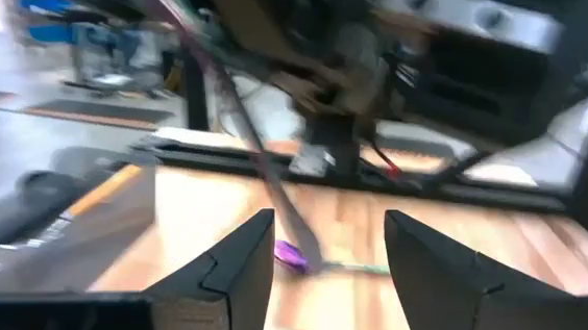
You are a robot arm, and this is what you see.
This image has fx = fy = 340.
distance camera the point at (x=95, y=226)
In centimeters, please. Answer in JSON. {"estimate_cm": 33.1}
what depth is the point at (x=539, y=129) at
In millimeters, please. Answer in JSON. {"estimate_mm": 84}
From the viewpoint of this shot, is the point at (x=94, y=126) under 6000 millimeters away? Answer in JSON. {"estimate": true}
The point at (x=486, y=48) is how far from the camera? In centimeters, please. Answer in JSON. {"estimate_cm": 9.3}
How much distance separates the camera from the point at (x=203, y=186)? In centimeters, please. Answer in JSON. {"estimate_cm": 53.5}
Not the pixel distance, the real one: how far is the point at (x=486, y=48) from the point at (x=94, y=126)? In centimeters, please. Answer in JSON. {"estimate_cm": 361.0}
